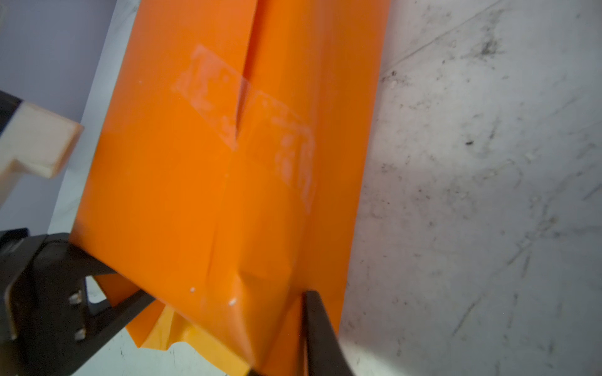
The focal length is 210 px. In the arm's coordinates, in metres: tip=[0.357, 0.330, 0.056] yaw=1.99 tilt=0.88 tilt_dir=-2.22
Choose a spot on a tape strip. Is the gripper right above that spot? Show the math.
Tape strip: pixel (247, 107)
Where the gripper would land: (295, 302)
Error right in the image ≈ 0.007 m, after correcting for the viewing angle (in raw pixels, the point is left of the landing spot)
Error up in the image ≈ 0.066 m
Image right, in the arm's axes = (cos(yaw), sin(yaw)) = (cos(1.99), sin(1.99)) = (-0.407, 0.913)
Image up, in the arm's axes = (-sin(yaw), cos(yaw)) = (-0.913, -0.407)
Move = error right × image right + error up × image up = 0.007 × (-0.407, 0.913) + 0.066 × (-0.913, -0.407) = (-0.063, -0.020) m
Target = tip + move = (0.357, 0.330) + (-0.063, -0.020) = (0.294, 0.310) m
Distance to move = √((-0.063)² + (-0.020)²) = 0.066 m
Lined up (within 0.02 m)? 0.066 ≥ 0.02, so no
